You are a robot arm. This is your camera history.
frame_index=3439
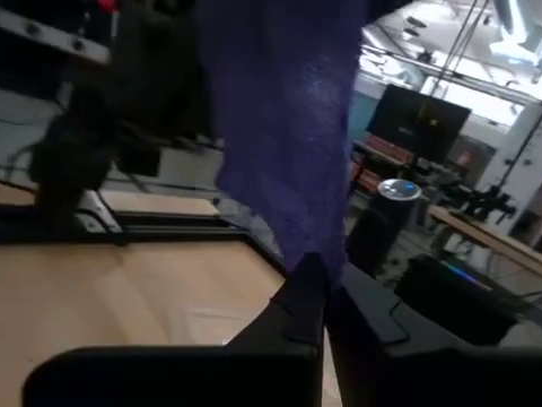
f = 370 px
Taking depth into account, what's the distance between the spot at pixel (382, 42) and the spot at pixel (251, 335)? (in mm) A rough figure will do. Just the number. 5294
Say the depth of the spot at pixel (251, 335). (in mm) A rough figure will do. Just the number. 60
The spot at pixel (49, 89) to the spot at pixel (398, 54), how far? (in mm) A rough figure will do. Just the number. 5032
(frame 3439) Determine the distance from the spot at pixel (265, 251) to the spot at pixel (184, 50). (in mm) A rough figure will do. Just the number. 629
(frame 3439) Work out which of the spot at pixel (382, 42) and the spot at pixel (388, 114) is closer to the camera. spot at pixel (388, 114)
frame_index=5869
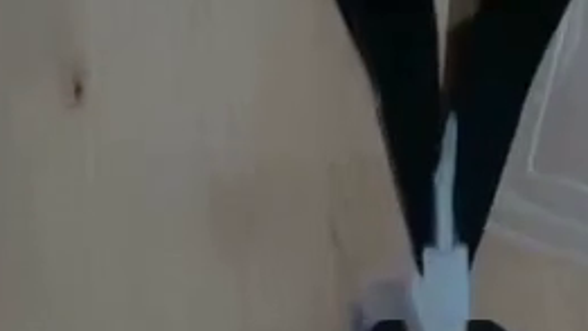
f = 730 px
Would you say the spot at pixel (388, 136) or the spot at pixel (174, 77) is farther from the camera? spot at pixel (174, 77)
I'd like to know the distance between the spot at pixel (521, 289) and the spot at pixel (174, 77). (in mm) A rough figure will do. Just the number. 162
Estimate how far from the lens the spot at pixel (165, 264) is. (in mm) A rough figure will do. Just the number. 283
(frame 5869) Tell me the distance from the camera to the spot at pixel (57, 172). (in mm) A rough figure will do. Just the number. 295
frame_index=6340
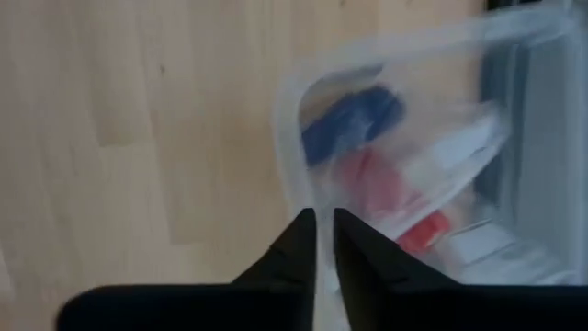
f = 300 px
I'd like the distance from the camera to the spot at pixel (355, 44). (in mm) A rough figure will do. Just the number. 291
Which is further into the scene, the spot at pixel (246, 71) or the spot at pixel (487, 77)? spot at pixel (487, 77)
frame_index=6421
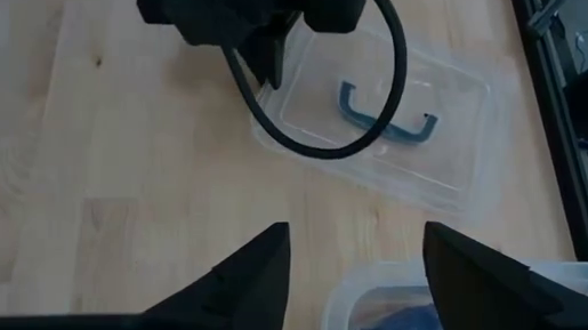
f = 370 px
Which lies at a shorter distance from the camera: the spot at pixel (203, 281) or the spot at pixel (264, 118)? spot at pixel (203, 281)
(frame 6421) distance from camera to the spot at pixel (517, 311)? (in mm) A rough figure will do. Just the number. 59
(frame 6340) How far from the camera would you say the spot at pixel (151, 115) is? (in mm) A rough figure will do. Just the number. 258
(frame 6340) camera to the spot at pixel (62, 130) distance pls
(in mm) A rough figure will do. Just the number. 243
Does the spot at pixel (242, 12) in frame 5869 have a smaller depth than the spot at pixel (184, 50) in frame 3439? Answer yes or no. no
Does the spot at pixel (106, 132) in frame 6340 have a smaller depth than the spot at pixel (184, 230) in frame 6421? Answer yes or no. yes
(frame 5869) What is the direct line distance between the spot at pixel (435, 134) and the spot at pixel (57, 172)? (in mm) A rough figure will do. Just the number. 197
